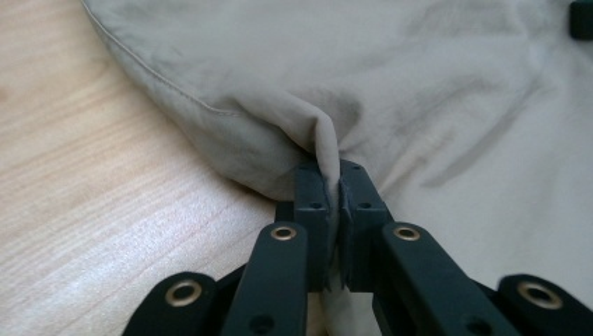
Relative to the camera, the spot at (83, 284) sits at a depth of 10 centimetres.
The camera is separated from the spot at (406, 174) by 11 centimetres.
The estimated depth of the spot at (486, 109) from the camera is 14 centimetres.
From the lens, the spot at (143, 188) is about 12 centimetres away.
Between the spot at (227, 209) and the spot at (437, 80), the one lying at greater depth is the spot at (437, 80).
The distance from the camera to the spot at (513, 95) comes out to 15 centimetres.
